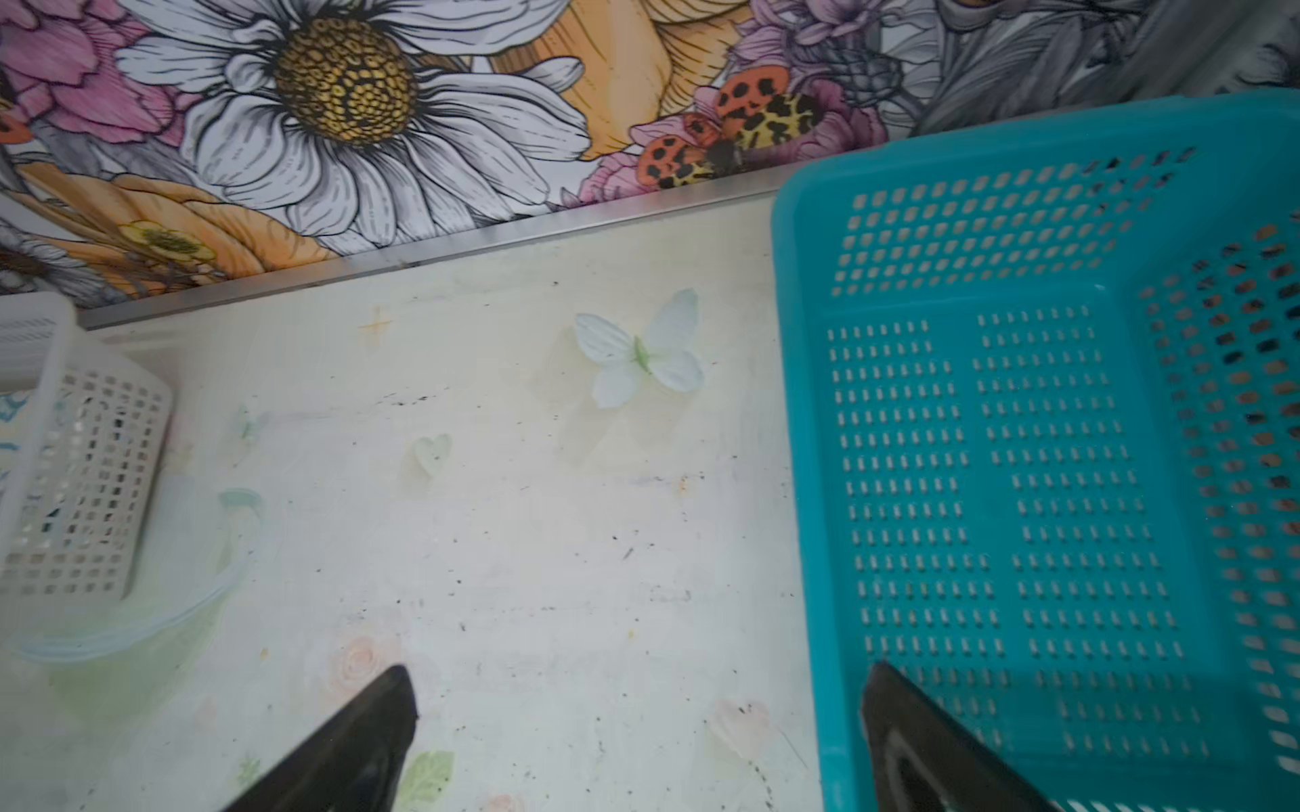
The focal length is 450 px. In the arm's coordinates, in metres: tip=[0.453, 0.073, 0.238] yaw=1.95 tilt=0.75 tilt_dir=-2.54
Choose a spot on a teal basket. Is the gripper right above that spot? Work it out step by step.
Teal basket: pixel (1040, 283)
Spot straight below the gripper: (701, 600)
Offset right in the image ≈ 0.236 m
Offset up in the image ≈ 0.193 m
Image right, in the arm's axes = (cos(yaw), sin(yaw)) = (cos(1.95), sin(1.95)) = (-0.370, 0.929)
Image up, in the arm's axes = (-sin(yaw), cos(yaw)) = (-0.929, -0.370)
Move = offset right · image right + offset up · image up = 0.236 · (-0.370, 0.929) + 0.193 · (-0.929, -0.370) = (-0.267, 0.148) m
Goal = tip + move = (0.453, 0.073) + (-0.267, 0.148) = (0.186, 0.221) m
Length of the move = √((-0.267)² + 0.148²) = 0.305 m
Lined up (within 0.02 m)? 0.305 ≥ 0.02, so no
